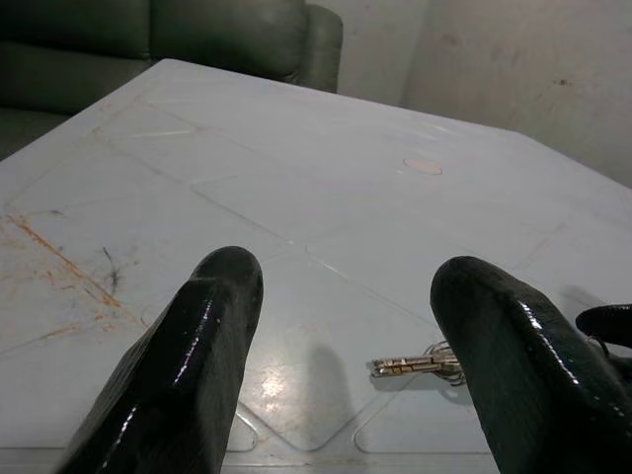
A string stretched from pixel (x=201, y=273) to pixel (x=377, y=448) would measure 12 cm.
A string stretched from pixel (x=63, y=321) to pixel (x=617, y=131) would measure 101 cm.
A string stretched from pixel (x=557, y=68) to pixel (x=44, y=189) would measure 108 cm.
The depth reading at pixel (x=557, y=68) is 95 cm.
